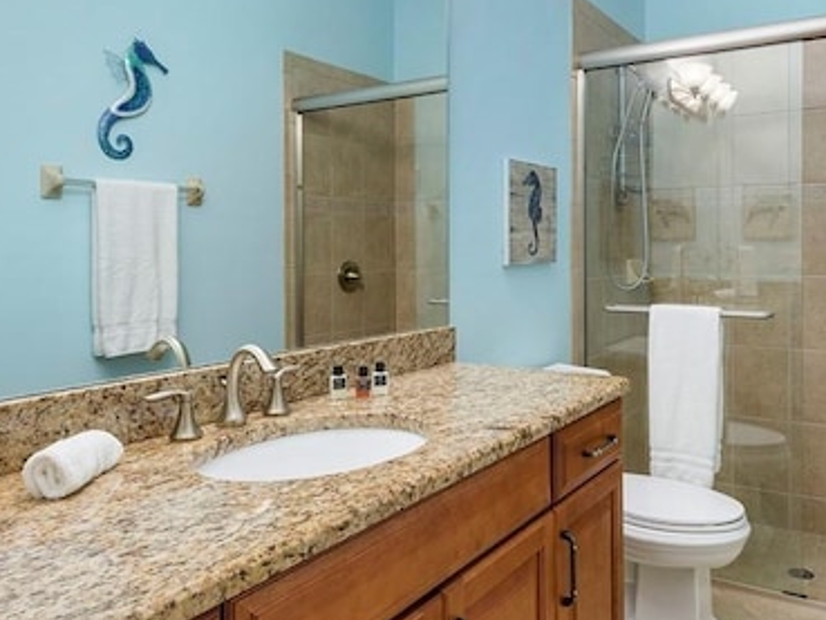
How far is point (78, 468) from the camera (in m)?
0.85
